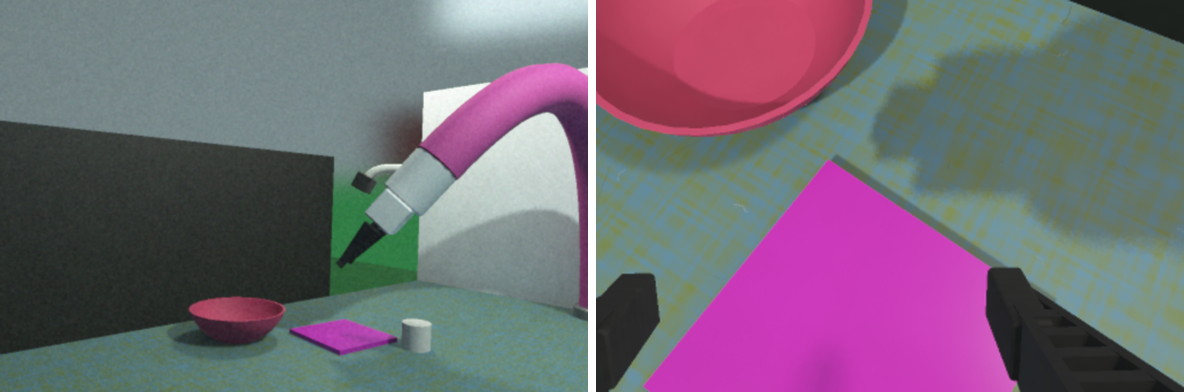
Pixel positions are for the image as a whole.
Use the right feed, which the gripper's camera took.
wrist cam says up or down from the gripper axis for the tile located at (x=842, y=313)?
down
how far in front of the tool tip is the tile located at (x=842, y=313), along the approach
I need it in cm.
approximately 8.2 cm
